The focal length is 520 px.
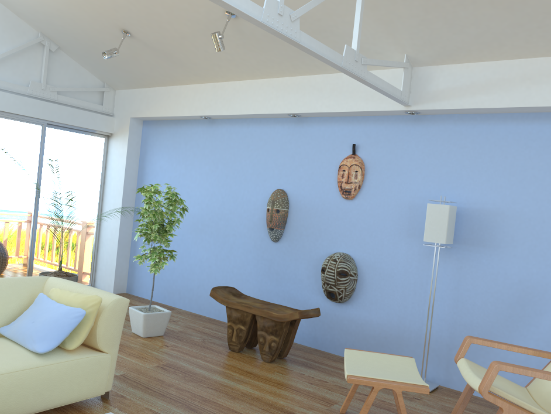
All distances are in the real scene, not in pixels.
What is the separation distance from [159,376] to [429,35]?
318cm

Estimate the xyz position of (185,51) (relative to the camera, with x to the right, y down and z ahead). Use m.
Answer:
(-0.89, -1.55, 5.18)

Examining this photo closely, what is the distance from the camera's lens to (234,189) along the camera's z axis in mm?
5605

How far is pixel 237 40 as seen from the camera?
4.71m

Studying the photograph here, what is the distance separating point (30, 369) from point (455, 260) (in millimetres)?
3136

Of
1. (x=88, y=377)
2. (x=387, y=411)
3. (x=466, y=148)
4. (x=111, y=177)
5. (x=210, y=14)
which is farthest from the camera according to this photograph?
(x=111, y=177)

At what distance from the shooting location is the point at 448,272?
13.8 feet

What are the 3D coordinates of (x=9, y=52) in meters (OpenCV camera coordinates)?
(-2.83, -1.63, 5.51)

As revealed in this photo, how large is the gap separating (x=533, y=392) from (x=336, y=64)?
2.35m

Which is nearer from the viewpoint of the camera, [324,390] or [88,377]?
[88,377]

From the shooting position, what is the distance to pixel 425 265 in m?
4.32

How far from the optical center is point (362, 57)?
11.7ft

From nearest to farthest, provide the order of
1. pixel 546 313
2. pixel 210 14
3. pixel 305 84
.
pixel 546 313 → pixel 210 14 → pixel 305 84

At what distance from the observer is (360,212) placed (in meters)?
4.70

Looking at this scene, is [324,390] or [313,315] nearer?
[324,390]

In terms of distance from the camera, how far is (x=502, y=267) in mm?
3965

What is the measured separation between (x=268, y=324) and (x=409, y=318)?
119 centimetres

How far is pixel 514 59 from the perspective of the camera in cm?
382

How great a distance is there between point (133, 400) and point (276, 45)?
3.10 metres

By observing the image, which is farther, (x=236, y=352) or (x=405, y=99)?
(x=236, y=352)

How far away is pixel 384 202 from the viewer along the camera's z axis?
457 cm

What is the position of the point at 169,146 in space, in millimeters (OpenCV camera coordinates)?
(-1273, -726, 6253)

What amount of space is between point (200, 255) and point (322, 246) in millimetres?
1594
